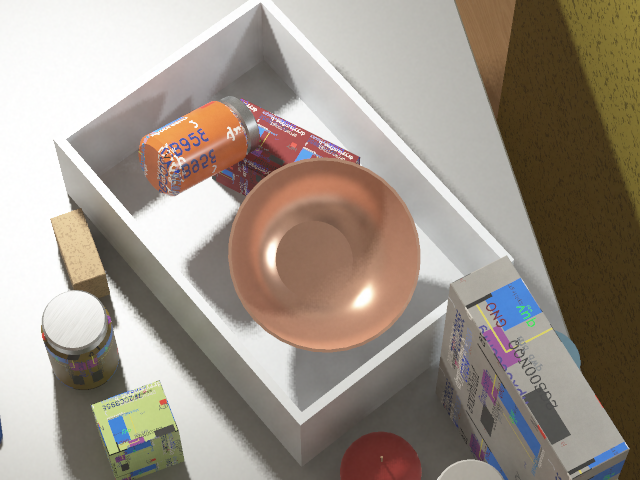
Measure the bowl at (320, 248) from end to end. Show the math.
Real span ≈ 18.4 cm
Edges: (281, 168), (367, 341)
Span in pixels = √((367 - 281)² + (341 - 168)²) = 193 px
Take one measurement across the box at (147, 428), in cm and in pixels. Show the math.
Real span ≈ 7.0 cm
Edges: (103, 445), (174, 419)
Span in pixels = √((174 - 103)² + (445 - 419)²) = 76 px
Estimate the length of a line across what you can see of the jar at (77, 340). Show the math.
Real span ≈ 6.4 cm
Edges: (47, 350), (112, 329)
Span in pixels = √((112 - 47)² + (350 - 329)²) = 68 px
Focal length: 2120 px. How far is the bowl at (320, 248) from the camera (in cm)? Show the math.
Depth = focal length · real span / span in pixels = 2120 · 18.4 / 193 = 202.1 cm
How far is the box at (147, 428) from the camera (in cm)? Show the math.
Depth = focal length · real span / span in pixels = 2120 · 7.0 / 76 = 195.3 cm
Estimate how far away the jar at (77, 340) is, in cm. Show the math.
Depth = focal length · real span / span in pixels = 2120 · 6.4 / 68 = 199.5 cm
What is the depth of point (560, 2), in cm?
248.7
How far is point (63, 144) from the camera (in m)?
2.053
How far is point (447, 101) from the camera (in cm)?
220.7
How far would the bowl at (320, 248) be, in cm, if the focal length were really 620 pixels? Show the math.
Depth = focal length · real span / span in pixels = 620 · 18.4 / 193 = 59.1 cm
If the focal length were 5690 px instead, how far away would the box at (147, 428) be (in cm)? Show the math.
Depth = focal length · real span / span in pixels = 5690 · 7.0 / 76 = 524.1 cm
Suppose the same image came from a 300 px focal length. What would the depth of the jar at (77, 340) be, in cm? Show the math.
Depth = focal length · real span / span in pixels = 300 · 6.4 / 68 = 28.2 cm
